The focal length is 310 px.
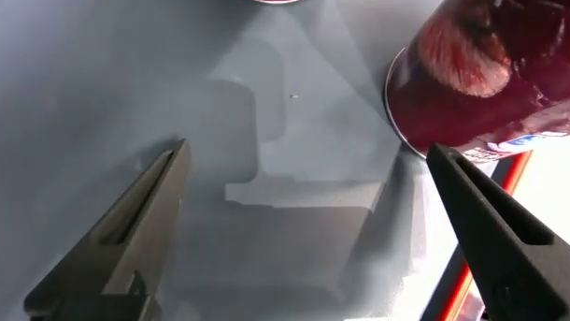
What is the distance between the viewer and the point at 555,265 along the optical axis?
0.072 m

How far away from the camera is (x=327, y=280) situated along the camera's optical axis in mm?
124

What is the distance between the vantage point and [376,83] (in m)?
0.145

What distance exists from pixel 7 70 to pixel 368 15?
17.0cm

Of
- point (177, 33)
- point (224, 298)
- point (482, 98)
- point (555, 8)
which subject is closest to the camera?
point (555, 8)

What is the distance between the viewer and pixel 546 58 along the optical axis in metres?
0.069

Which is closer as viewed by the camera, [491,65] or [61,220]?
[491,65]

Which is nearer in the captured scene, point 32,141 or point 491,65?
point 491,65

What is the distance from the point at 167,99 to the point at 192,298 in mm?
86

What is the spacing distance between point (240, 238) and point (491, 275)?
8.8 cm

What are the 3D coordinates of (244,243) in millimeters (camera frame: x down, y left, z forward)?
(35, 17, 127)

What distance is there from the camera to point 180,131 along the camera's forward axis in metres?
0.137

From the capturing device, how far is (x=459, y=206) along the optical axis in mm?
103

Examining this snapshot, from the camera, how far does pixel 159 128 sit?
13.7 centimetres

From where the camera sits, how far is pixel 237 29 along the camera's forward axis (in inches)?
5.88

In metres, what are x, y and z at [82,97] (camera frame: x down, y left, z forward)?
(-0.028, 0.091, 0.138)

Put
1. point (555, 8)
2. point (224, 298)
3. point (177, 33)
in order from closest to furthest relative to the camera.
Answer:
point (555, 8) < point (224, 298) < point (177, 33)

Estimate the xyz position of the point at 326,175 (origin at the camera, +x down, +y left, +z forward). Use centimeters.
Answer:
(0.7, -1.8, 13.5)

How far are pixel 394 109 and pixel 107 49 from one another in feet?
0.444

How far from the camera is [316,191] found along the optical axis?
133 mm

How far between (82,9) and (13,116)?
5.9 cm

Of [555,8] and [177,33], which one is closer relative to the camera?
[555,8]

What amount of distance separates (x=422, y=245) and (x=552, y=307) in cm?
6.3
